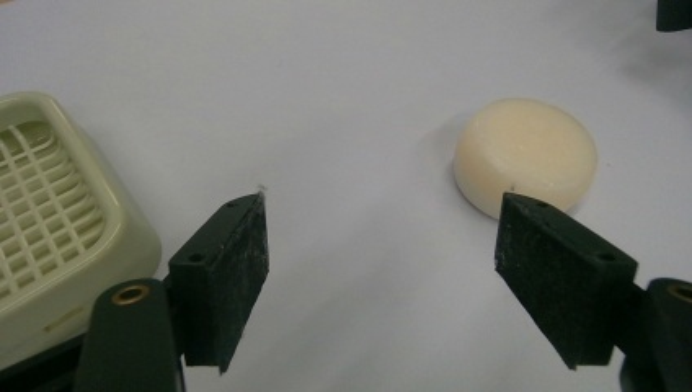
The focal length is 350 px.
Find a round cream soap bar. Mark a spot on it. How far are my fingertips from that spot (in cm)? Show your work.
Where the fingertips would meet: at (378, 216), depth ≈ 11.2 cm
Round cream soap bar: at (524, 154), depth ≈ 16.6 cm
Ahead = object depth − fingertip depth = 16.6 − 11.2 = 5.4 cm
Right of the fingertips ≈ 7.5 cm
Down from the fingertips ≈ -2.6 cm
Total distance = √(ahead² + right² + down²) = √(5.4² + 7.5² + (-2.6)²) = 9.6 cm
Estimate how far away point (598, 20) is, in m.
0.302
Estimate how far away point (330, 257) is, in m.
0.172
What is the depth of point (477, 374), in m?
0.145
